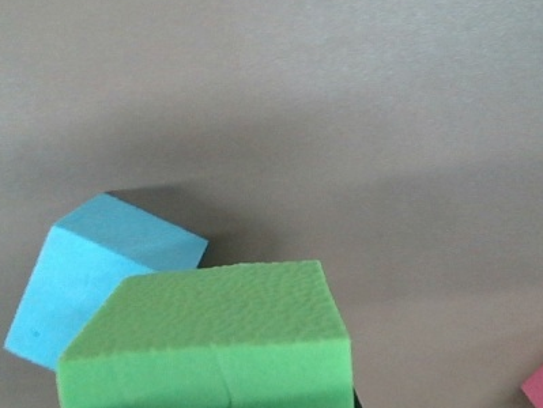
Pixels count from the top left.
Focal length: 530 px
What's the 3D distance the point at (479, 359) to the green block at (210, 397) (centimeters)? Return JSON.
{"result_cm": 21.1}
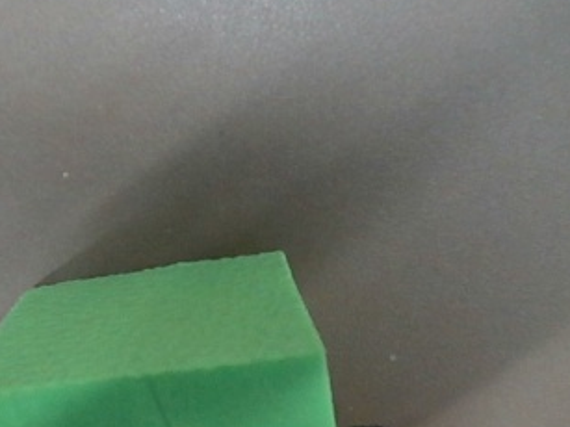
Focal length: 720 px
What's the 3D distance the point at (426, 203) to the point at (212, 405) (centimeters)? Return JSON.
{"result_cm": 8.1}
